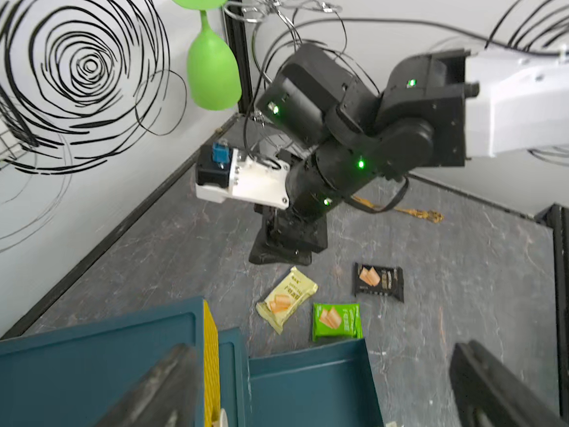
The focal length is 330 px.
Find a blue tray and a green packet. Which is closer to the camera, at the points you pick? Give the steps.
Blue tray: at (315, 404), depth: about 42.4 cm
Green packet: at (335, 318), depth: about 48.7 cm
Comparison: 42.4 < 48.7
Closer to the camera: blue tray
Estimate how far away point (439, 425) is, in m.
0.418
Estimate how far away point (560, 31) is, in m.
0.491
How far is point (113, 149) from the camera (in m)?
0.568
